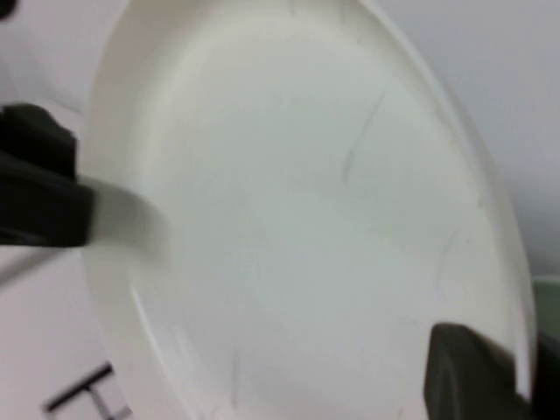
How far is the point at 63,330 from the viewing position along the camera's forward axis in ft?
1.785

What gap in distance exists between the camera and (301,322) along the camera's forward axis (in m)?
0.166

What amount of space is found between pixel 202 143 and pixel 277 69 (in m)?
0.043

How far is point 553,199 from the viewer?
43.1cm

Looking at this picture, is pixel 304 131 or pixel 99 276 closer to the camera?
pixel 304 131

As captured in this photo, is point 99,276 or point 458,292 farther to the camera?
point 99,276

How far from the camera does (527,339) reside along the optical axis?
10.1 centimetres

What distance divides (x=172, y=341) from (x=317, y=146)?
0.350 ft

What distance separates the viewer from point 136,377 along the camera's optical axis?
21.2 cm

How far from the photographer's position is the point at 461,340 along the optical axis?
10.4 cm

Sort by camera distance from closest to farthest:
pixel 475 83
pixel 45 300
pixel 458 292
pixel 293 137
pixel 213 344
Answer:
pixel 458 292 < pixel 293 137 < pixel 213 344 < pixel 475 83 < pixel 45 300

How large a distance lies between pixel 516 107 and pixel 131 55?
0.326 metres

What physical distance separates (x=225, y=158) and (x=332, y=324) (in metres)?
0.066

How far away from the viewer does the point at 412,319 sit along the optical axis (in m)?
0.137

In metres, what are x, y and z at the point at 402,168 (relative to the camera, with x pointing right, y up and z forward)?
(0.033, 0.012, 0.133)

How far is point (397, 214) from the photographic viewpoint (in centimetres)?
13.6

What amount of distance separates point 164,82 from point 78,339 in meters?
0.411

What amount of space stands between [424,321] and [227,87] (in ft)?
0.314

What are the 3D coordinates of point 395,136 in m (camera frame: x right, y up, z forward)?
(0.031, 0.020, 0.133)

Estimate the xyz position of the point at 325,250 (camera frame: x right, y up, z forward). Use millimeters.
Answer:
(16, -10, 155)

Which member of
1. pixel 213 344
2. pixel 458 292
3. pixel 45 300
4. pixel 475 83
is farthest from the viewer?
pixel 45 300

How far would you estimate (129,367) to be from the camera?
0.213 m

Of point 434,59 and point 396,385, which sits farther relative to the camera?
point 434,59
